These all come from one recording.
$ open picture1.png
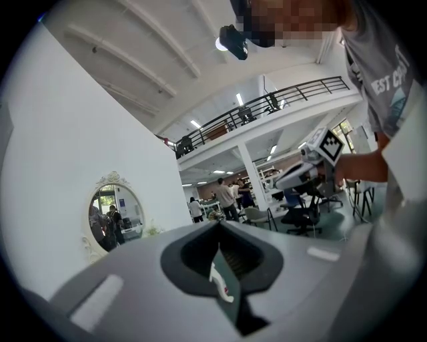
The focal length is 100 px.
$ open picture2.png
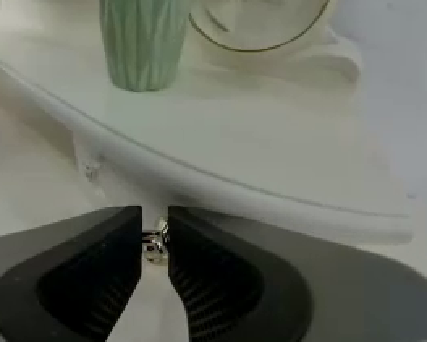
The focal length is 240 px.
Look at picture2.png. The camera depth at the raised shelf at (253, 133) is 0.4ft.
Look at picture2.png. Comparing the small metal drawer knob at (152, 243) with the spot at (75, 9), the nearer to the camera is the small metal drawer knob at (152, 243).
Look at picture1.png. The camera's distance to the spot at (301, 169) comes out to 0.6ft.
